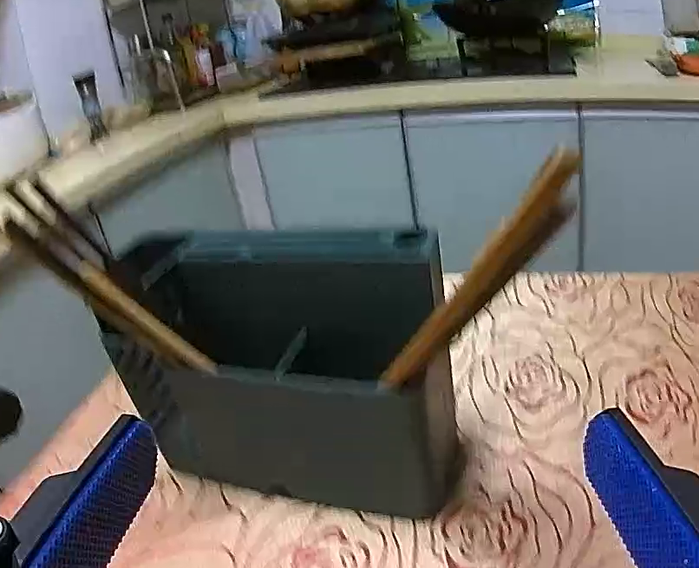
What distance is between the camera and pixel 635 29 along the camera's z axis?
1.239 metres

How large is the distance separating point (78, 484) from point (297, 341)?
217 mm

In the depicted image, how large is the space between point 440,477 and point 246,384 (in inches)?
4.96

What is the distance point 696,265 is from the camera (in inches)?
38.95

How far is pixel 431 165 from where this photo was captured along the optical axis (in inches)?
43.45

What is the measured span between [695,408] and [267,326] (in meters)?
0.311

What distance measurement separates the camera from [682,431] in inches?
12.37

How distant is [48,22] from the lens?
1.097 meters

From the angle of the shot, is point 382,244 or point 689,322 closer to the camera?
point 382,244

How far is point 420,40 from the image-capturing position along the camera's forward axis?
148.8 centimetres

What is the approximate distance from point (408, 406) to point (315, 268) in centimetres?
8.7

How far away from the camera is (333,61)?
1263 mm

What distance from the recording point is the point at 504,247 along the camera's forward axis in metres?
0.174

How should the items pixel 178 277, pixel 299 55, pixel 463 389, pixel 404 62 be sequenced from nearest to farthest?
pixel 178 277
pixel 463 389
pixel 299 55
pixel 404 62

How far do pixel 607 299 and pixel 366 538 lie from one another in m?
0.320

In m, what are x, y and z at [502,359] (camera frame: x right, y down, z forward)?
(0.127, 0.063, 0.429)

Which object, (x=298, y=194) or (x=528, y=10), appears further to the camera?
(x=298, y=194)

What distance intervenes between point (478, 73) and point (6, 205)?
99.2cm

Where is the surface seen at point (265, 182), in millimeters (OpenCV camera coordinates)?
(-203, -245, 1270)

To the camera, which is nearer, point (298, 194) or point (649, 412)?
point (649, 412)

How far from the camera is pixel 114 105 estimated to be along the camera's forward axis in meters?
1.341

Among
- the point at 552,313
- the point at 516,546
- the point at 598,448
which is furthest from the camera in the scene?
the point at 552,313

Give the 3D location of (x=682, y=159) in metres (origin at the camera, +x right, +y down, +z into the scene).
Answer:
(0.661, -0.245, 0.894)
